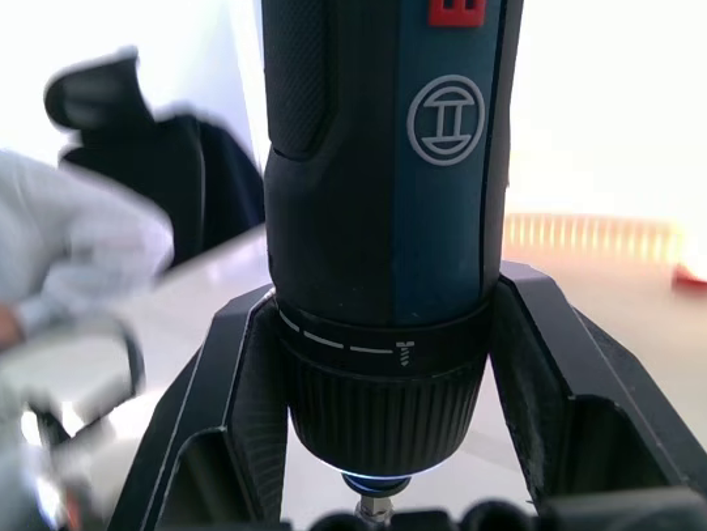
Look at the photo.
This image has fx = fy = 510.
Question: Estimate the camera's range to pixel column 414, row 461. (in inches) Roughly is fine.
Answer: 3 in

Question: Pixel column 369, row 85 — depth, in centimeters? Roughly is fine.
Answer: 6 cm

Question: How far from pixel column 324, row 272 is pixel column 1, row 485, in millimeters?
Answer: 218 mm

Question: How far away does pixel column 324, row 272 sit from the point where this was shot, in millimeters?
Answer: 72 mm

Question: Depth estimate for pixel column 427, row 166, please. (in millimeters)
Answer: 65 mm

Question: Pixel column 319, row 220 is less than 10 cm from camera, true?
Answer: yes

